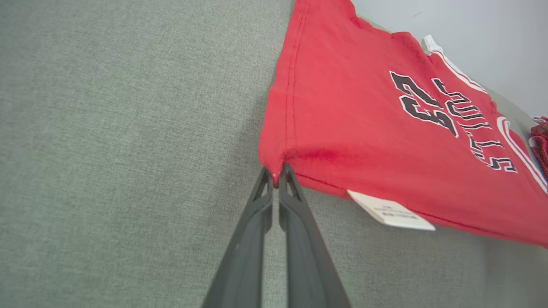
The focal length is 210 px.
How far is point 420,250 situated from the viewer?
17.7 cm

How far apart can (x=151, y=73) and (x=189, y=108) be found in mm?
40

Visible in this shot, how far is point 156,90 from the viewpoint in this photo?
153 mm

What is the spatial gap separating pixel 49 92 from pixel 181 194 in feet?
0.37

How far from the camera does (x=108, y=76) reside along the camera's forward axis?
0.15 metres

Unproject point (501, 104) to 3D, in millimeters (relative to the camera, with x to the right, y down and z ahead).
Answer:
(468, -90, 400)

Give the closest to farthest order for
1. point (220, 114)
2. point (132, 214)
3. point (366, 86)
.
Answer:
1. point (132, 214)
2. point (220, 114)
3. point (366, 86)

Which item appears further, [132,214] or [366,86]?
[366,86]

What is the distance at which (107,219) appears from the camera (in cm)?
12.0

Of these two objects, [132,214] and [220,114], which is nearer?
[132,214]

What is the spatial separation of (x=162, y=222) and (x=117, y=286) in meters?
0.04

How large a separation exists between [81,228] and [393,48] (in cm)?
37.9

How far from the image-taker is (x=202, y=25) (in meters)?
0.19

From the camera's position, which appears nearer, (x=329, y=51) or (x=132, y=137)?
(x=132, y=137)

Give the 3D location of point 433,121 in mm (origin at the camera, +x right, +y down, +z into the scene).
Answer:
(176, -29, 223)

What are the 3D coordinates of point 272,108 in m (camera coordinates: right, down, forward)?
(0.000, -0.029, 0.155)

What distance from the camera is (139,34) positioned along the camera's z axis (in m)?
0.17

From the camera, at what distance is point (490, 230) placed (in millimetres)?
180

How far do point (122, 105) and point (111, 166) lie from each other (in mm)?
44

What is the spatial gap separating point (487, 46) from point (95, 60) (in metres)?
0.77

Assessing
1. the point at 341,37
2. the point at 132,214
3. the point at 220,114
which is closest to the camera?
the point at 132,214

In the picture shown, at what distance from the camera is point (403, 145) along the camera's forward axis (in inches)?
7.17

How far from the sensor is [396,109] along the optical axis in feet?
0.69
